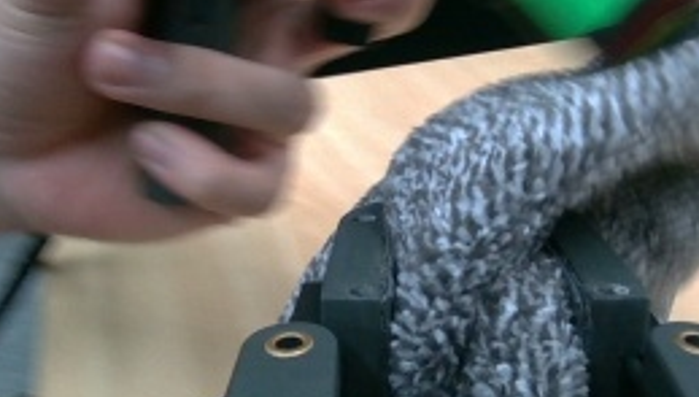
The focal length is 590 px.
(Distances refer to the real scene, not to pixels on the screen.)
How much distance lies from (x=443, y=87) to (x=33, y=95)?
35.1 centimetres

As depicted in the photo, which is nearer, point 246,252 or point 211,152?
point 211,152

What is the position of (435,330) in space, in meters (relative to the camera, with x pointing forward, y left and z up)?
(0.076, -0.012, -0.018)

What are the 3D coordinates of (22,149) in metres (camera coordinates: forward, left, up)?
(0.187, 0.097, 0.014)

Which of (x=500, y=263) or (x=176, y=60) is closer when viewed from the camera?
(x=500, y=263)

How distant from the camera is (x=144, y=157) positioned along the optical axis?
174mm

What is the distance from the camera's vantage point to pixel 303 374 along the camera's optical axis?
0.066 metres

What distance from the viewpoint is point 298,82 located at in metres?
0.172

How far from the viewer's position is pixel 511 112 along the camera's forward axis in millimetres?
82

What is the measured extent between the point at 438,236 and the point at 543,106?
2.4 centimetres

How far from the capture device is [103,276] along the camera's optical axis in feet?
0.964

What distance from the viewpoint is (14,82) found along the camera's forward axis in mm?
170

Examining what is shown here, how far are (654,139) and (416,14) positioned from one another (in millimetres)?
97

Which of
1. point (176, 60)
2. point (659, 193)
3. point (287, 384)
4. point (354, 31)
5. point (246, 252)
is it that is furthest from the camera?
point (246, 252)

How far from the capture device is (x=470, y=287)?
3.03 inches

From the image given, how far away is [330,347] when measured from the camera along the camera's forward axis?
70mm

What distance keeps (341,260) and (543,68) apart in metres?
0.470

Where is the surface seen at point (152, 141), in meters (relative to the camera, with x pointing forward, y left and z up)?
(0.171, 0.055, 0.016)

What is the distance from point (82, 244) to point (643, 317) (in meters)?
0.303

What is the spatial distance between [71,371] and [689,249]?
0.230 meters

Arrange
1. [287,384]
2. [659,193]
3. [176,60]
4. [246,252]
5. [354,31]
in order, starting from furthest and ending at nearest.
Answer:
1. [246,252]
2. [354,31]
3. [176,60]
4. [659,193]
5. [287,384]

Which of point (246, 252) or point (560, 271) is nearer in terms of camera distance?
point (560, 271)

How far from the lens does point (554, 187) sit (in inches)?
3.16
